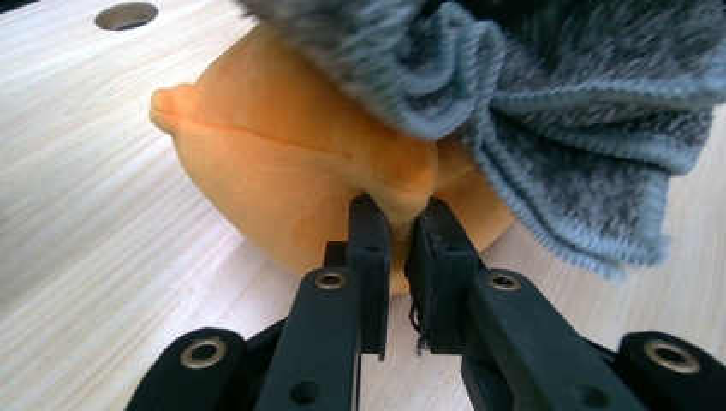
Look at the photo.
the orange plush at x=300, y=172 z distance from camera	104 millimetres
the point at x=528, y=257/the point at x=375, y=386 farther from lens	the point at x=528, y=257
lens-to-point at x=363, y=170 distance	93 millimetres
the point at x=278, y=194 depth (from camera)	116 millimetres
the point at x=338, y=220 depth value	109 millimetres
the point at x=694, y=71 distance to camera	74 millimetres
